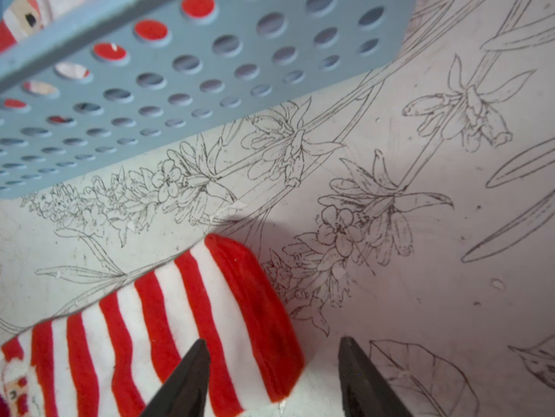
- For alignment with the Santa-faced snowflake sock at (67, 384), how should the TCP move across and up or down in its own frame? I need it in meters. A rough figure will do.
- 0.13 m left and 0.07 m down
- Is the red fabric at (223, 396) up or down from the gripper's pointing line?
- Down
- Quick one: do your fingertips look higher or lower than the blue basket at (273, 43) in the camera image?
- Lower
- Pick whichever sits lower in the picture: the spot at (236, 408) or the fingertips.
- The spot at (236, 408)
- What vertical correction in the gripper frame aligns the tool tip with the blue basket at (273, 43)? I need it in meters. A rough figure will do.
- 0.10 m up
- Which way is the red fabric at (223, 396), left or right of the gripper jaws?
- Left
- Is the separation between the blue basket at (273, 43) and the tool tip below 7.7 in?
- Yes
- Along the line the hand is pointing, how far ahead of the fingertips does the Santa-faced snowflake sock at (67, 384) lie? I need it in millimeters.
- 30 mm
